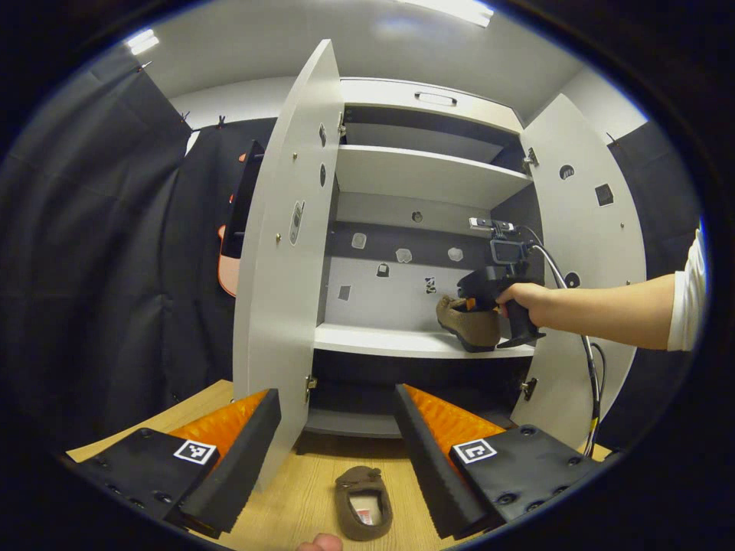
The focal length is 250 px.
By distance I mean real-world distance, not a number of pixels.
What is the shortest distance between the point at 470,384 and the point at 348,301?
1.557 ft

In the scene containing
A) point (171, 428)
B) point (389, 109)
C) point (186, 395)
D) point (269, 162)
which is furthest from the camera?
point (186, 395)

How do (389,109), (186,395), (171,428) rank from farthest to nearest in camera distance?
(186,395)
(389,109)
(171,428)

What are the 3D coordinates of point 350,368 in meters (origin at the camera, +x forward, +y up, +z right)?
(0.674, -0.311, -0.045)

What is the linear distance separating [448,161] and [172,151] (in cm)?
118.4

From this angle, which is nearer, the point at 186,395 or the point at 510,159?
the point at 510,159

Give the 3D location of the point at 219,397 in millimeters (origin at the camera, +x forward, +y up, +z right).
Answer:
(621, -476, -486)

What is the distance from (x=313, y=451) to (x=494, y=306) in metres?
0.52

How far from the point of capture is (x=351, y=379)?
2.170 feet

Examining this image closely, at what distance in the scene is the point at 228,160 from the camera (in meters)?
0.95

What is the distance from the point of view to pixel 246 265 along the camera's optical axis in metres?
0.16

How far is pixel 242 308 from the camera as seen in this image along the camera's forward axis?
156mm

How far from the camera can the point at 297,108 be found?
0.644ft

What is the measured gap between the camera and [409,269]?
27.67 inches

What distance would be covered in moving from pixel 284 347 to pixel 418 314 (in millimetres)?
527

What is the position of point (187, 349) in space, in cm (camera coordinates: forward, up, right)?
(86.6, -39.5, -82.2)

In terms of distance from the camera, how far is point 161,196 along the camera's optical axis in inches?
28.81

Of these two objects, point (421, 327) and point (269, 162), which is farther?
point (421, 327)

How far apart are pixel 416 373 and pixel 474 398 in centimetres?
20.4

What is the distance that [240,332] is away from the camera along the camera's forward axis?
15.3cm

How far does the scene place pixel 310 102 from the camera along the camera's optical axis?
0.24m

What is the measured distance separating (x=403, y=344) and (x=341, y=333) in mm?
147

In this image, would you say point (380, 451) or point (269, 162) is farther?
point (380, 451)
